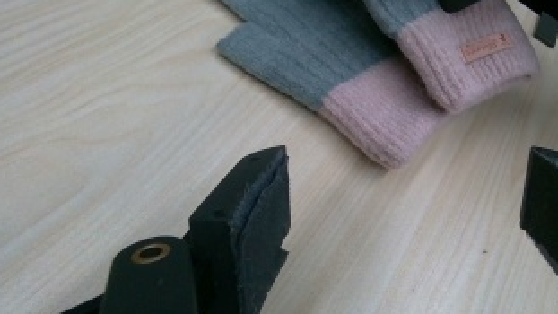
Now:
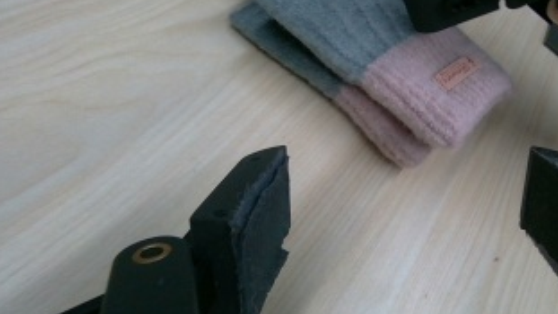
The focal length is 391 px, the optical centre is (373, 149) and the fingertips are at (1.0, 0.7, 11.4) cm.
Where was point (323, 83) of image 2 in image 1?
[308, 98]
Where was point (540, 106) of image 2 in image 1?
[533, 93]
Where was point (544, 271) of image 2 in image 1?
[534, 262]
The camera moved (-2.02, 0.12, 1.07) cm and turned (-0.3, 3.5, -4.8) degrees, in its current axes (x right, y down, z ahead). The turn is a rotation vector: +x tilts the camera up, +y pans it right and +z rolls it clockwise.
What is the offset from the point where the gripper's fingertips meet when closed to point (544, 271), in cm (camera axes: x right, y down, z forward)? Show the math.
Same point in image 1: (534, 262)
Lens distortion: small
Without the rotation = (534, 262) rotated by (0.3, -3.5, 4.8) degrees = (497, 269)
Shift in x = 497 − 544 = -47 px
Pixels from centre = 497 − 373 = 124 px
Depth = (focal length × move right − pixels from centre × move ahead) / shift = (391 × (-2.02) − 124 × 1.07) / (-47) = (-789.82 − 132.68) / (-47) = -922.5 / (-47) = 19.6 cm
Right of the camera = (x − centre x) × depth / focal length = (544 − 373) × 19.6 / 391 = 8.6 cm
Down from the camera = (y − centre y) × depth / focal length = (271 − 149) × 19.6 / 391 = 6.1 cm
Offset = (right, down, depth) − fingertips = (8.6, 6.1, 19.6) − (1.0, 0.7, 11.4) = (7.6, 5.4, 8.2) cm
Between the fingers? no
